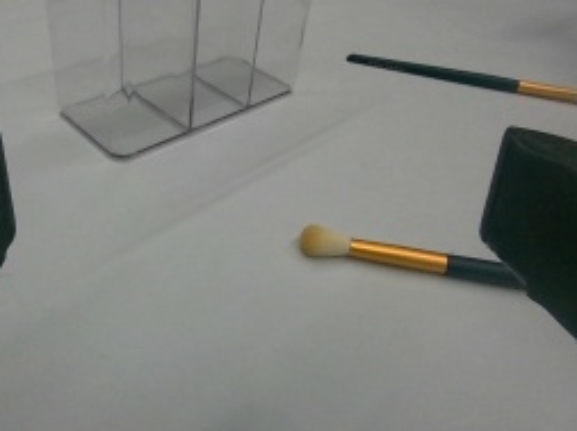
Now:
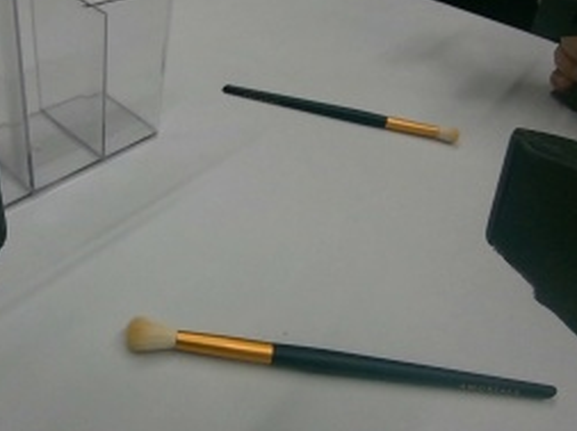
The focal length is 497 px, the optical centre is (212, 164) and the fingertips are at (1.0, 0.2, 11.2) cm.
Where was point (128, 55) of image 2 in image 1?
[279, 7]
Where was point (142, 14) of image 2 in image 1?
out of view
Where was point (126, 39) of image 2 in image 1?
out of view
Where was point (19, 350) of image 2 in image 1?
[201, 248]
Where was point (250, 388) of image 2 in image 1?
[425, 295]
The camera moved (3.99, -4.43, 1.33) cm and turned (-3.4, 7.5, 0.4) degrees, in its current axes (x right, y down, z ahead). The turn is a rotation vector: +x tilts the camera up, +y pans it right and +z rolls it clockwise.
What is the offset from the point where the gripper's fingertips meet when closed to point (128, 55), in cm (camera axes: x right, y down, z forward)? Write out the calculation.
Same point in image 1: (279, 7)
Lens distortion: small
Corrected for the turn = (279, 7) rotated by (3.4, -7.5, -0.4) degrees = (213, -25)
Disparity in x = 213 - 128 = 85 px
Pixels from centre = 213 - 212 = 1 px
Depth = (focal length * move right - pixels from centre * move ahead) / disparity = (497 * 3.99 - 1 * 1.33) / 85 = (1983.03 - 1.33) / 85 = 1981.7 / 85 = 23.3 cm
Right of the camera = (x - centre x) * depth / focal length = (128 - 212) * 23.3 / 497 = -3.9 cm
Down from the camera = (y - centre y) * depth / focal length = (55 - 164) * 23.3 / 497 = -5.1 cm
From the fingertips = (right, down, depth) - fingertips = (-3.9, -5.1, 23.3) - (1.0, 0.2, 11.2) = (-4.9, -5.3, 12.1) cm
If I closed now, would that point be between the fingertips? no
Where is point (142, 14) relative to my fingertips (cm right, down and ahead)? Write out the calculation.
Same point in image 1: out of view, so can't triangulate
Estimated depth ~ 22.4 cm
Right of the camera = (x - centre x) * depth / focal length = (142 - 212) * 22.4 / 497 = -3.2 cm
Down from the camera = (y - centre y) * depth / focal length = (14 - 164) * 22.4 / 497 = -6.8 cm
From the fingertips = (right, down, depth) - fingertips = (-3.2, -6.8, 22.4) - (1.0, 0.2, 11.2) = (-4.2, -7.0, 11.2) cm
If I closed now, would that point be between the fingertips? no
